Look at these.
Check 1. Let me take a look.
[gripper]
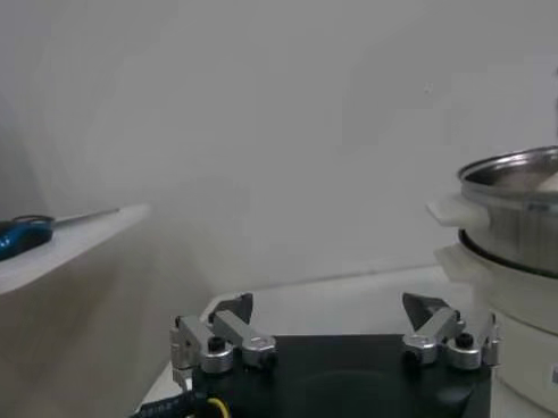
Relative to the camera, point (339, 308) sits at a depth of 61 cm.
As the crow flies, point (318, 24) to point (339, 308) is 48 cm.
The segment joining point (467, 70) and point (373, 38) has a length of 17 cm.
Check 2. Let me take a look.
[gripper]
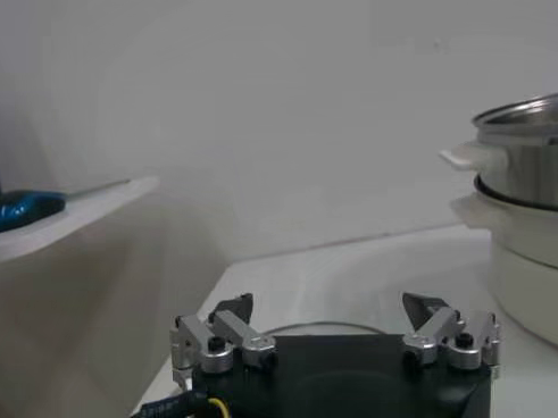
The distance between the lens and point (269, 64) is 66 cm.
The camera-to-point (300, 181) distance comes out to 71 cm.
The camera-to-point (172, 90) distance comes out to 70 cm.
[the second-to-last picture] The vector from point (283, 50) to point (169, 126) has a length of 25 cm.
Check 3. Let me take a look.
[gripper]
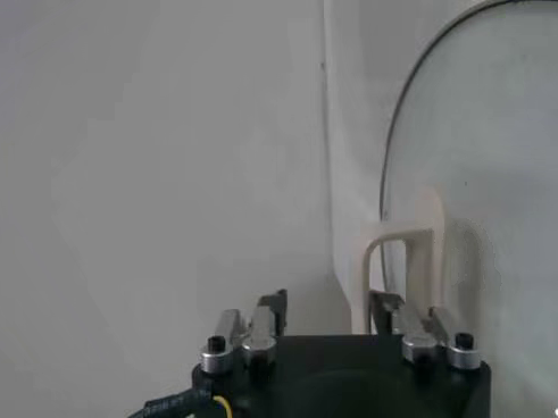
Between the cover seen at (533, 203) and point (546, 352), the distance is 6 cm.
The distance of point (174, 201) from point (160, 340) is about 25 cm.
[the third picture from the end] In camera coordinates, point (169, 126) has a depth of 71 cm.
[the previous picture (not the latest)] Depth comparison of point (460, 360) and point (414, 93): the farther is point (414, 93).
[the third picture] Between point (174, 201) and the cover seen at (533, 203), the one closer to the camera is the cover seen at (533, 203).
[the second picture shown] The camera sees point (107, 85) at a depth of 71 cm.
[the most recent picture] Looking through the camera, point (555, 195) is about 14 cm away.
